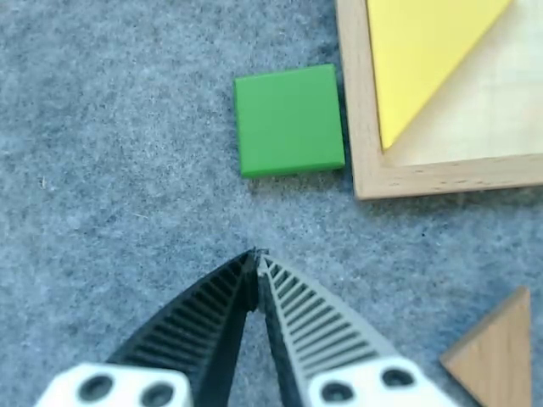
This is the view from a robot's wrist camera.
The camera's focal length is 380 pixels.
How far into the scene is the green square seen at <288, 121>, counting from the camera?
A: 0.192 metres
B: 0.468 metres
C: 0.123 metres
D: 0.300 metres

C

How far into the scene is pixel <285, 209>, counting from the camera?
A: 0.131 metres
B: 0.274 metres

A

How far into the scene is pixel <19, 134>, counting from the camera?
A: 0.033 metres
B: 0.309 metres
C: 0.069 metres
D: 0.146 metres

D

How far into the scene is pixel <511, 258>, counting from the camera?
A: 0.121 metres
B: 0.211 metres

A

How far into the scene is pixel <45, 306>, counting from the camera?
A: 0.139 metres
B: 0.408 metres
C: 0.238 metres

A

